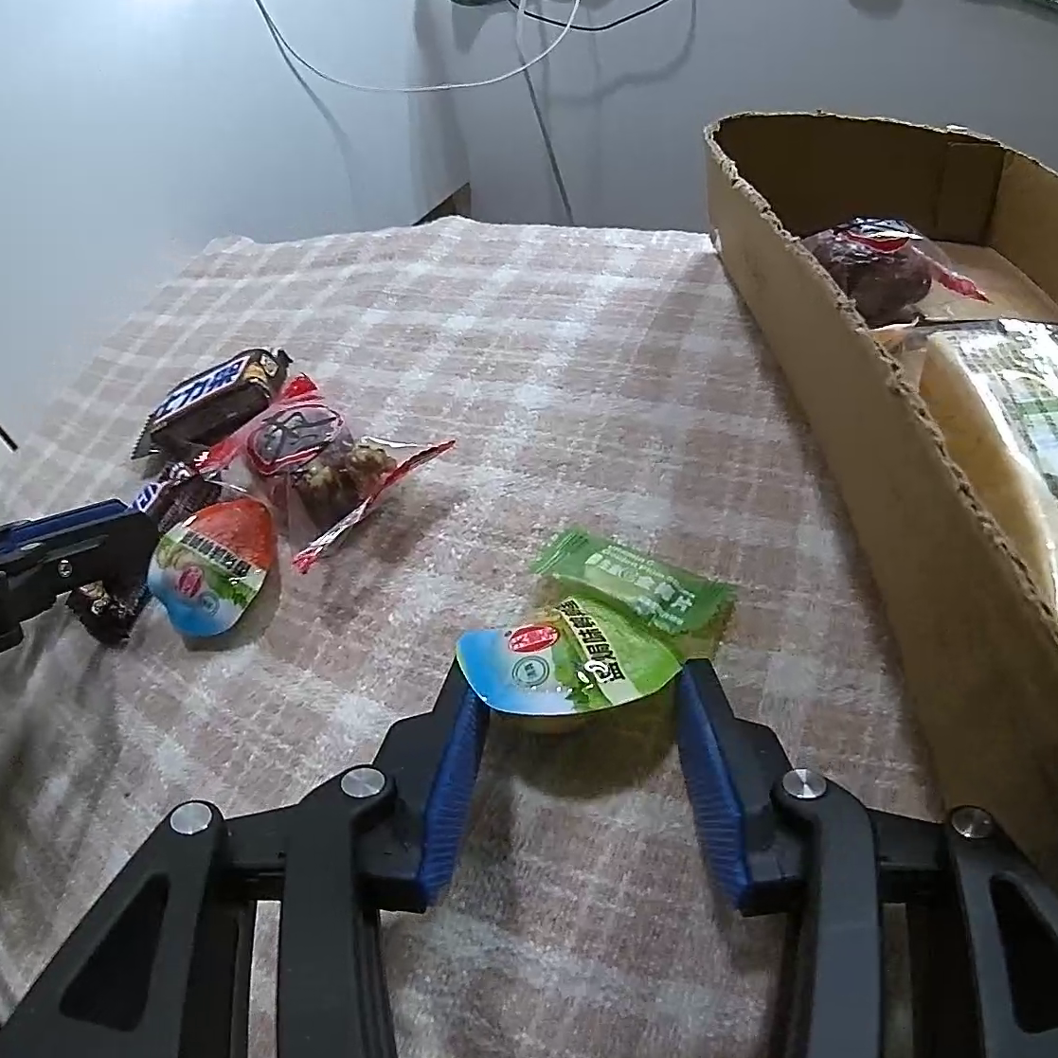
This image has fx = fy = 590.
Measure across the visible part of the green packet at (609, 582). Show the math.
Actual span ≈ 4.9 cm
Edge pixels: (538, 555), (722, 626)
Apparent span = √((722 − 538)² + (626 − 555)²) = 197 px
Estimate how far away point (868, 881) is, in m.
0.053
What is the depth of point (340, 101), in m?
0.436
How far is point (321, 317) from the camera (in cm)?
24.8
